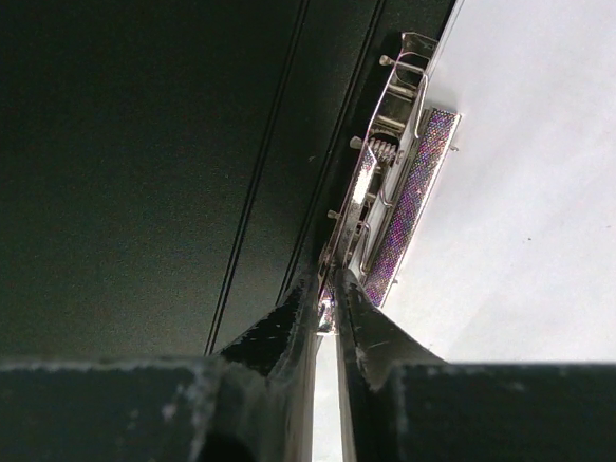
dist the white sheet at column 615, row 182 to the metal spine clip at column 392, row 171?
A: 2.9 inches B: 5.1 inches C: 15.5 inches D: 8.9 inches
A: 2.9 inches

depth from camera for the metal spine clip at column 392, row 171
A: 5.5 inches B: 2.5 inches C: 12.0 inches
A: 5.5 inches

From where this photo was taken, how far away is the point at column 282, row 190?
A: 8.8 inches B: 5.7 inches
B: 5.7 inches

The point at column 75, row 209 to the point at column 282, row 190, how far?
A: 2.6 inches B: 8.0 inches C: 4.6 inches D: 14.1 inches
A: 2.6 inches

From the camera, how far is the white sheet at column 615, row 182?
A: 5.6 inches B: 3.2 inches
A: 5.6 inches

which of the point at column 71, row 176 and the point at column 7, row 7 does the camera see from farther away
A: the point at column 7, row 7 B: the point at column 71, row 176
B: the point at column 71, row 176

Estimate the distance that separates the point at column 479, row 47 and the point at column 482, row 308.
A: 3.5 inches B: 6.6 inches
A: 3.5 inches

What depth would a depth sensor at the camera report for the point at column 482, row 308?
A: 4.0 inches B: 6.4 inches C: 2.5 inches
B: 6.4 inches

